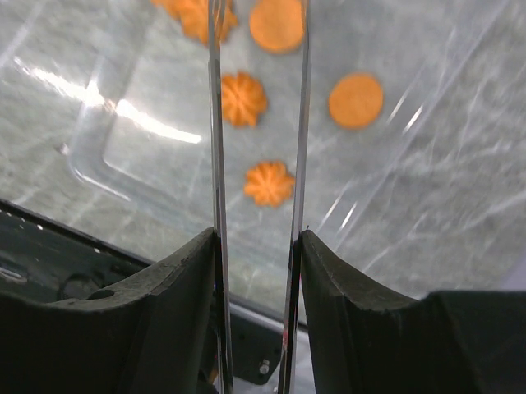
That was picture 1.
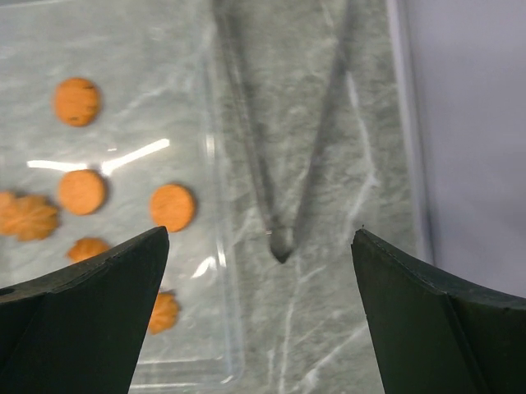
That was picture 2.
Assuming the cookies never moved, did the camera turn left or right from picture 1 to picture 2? right
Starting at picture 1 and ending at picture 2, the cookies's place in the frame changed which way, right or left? left
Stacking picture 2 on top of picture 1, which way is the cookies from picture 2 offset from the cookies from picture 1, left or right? left
